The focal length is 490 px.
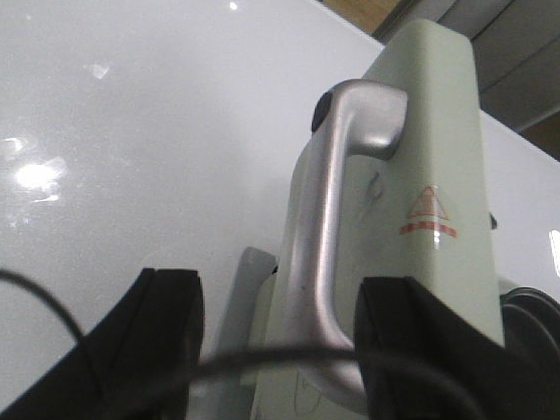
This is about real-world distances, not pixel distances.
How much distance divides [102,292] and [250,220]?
141 millimetres

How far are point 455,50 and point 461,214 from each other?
104mm

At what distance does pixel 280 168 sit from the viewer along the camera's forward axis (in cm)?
48.0

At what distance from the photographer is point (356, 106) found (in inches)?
8.49

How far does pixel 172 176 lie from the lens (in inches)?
16.24

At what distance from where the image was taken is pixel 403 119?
22.7cm

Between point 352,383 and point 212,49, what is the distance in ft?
1.338

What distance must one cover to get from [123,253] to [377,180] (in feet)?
0.710

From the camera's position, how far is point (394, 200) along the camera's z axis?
207 millimetres

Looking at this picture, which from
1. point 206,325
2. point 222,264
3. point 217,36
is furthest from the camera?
point 217,36

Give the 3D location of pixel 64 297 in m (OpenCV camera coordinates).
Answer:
(-0.142, 0.058, 0.334)

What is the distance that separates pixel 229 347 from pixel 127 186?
0.484 feet

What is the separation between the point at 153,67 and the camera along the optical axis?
443 millimetres

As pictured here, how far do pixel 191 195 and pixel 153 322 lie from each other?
1.076 ft

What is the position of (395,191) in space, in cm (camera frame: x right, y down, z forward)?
(4.9, -0.8, 21.0)

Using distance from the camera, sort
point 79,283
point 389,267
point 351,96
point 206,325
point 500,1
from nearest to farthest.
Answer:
1. point 389,267
2. point 351,96
3. point 79,283
4. point 206,325
5. point 500,1

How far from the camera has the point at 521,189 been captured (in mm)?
717

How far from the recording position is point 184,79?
1.502 ft

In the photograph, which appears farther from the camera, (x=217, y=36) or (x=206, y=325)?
(x=217, y=36)

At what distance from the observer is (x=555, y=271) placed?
684 millimetres

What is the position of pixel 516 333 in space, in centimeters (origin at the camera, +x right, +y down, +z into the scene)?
(23.2, 12.0, 48.9)

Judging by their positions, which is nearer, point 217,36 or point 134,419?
point 134,419

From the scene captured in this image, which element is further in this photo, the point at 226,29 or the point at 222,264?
the point at 226,29
